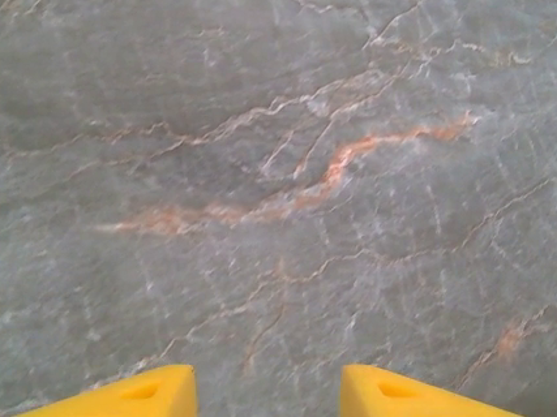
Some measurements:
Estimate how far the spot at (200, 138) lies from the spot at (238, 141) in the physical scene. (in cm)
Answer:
The spot at (200, 138) lies at a distance from the spot at (238, 141) of about 1.5 cm.
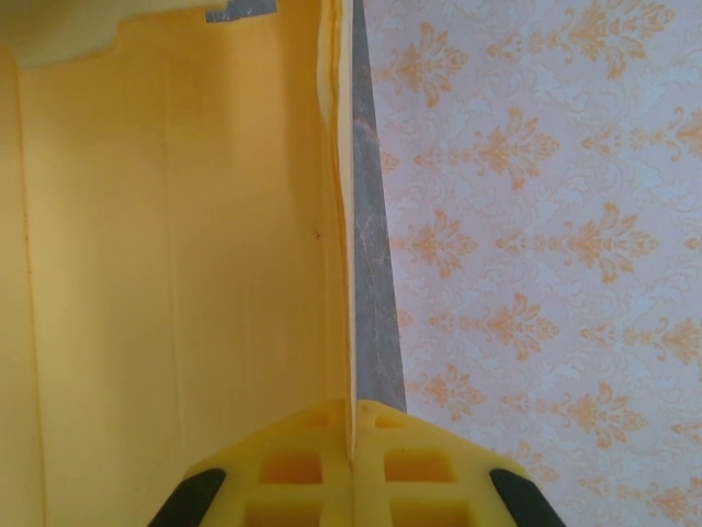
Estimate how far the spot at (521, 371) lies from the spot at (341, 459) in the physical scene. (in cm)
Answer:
The spot at (521, 371) lies at a distance from the spot at (341, 459) of about 33.8 cm.
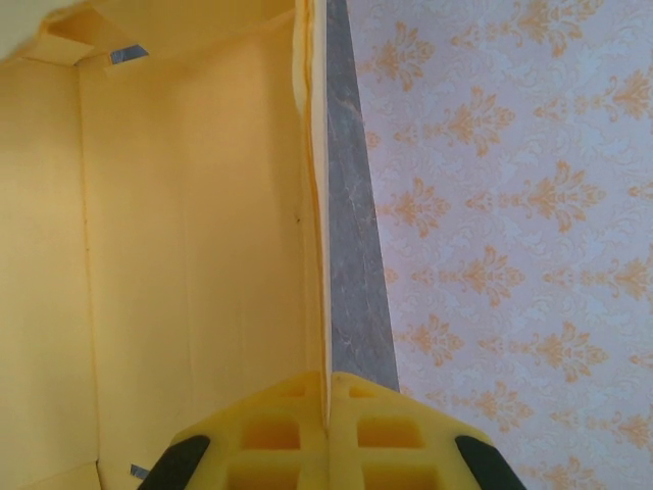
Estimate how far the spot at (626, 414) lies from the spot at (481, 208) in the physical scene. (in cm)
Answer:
The spot at (626, 414) lies at a distance from the spot at (481, 208) of about 22.3 cm.
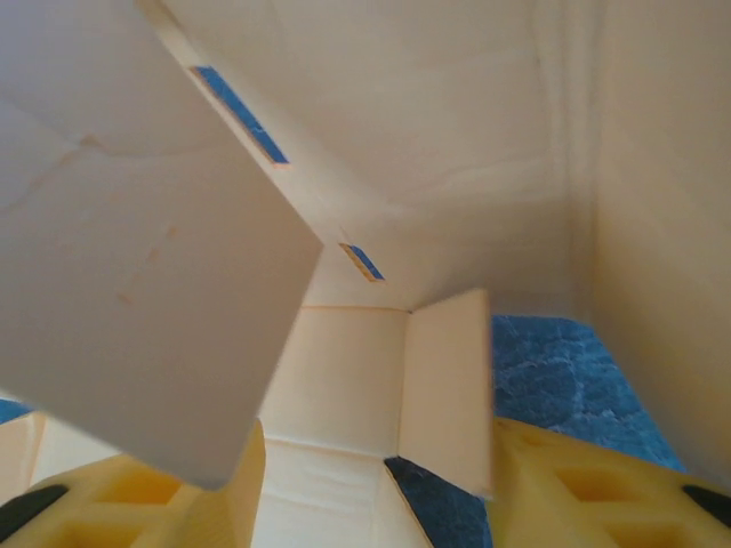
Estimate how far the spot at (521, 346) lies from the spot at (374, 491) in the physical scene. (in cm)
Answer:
The spot at (521, 346) lies at a distance from the spot at (374, 491) of about 6.2 cm.
